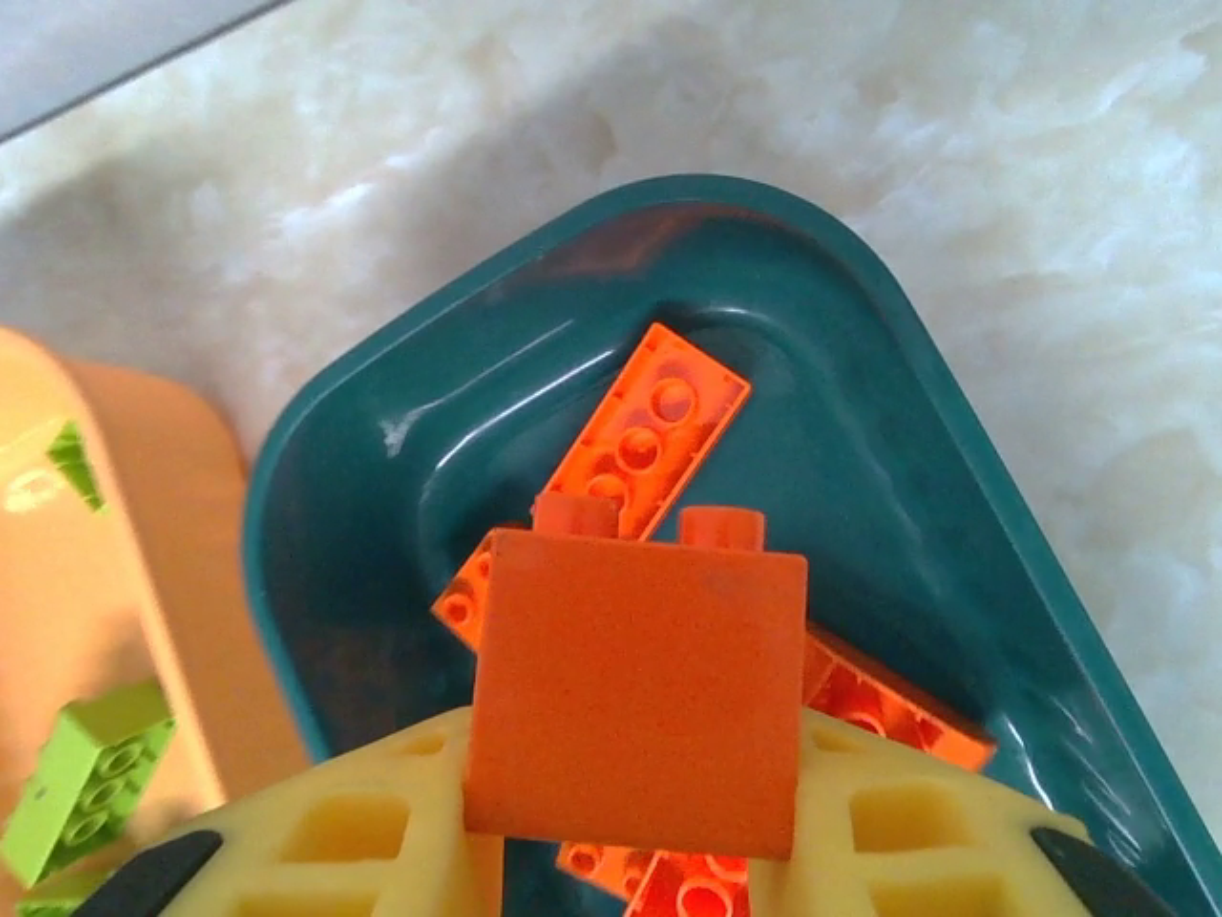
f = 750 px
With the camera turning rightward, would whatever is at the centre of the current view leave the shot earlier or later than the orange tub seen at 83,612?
later
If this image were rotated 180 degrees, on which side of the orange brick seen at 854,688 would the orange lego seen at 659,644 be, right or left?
right
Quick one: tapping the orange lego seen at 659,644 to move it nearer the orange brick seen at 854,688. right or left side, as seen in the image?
left
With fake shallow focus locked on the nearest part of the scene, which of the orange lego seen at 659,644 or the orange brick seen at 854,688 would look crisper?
the orange lego
